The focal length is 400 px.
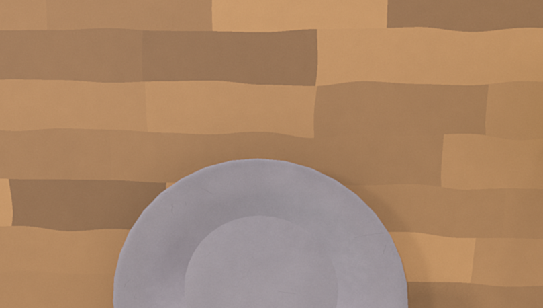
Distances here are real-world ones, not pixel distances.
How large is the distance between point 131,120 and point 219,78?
5.6cm

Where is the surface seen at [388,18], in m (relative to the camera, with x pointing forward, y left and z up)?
(0.215, -0.063, 0.073)

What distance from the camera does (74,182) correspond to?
23.4 cm

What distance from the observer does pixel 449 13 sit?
213 millimetres

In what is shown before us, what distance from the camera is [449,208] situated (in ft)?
0.740

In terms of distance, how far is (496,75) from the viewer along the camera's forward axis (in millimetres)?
216

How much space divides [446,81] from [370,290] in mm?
122

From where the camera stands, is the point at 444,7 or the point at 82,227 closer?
the point at 444,7

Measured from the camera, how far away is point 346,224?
215 millimetres

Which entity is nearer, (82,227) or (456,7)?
(456,7)

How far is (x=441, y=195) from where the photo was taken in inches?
8.85

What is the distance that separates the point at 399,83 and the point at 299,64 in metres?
0.056

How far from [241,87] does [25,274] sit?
0.173m

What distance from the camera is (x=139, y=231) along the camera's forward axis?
215mm

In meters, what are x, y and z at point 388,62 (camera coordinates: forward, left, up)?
(0.217, -0.064, 0.050)

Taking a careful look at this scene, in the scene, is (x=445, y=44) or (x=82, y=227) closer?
(x=445, y=44)

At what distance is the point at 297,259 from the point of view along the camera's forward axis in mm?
229
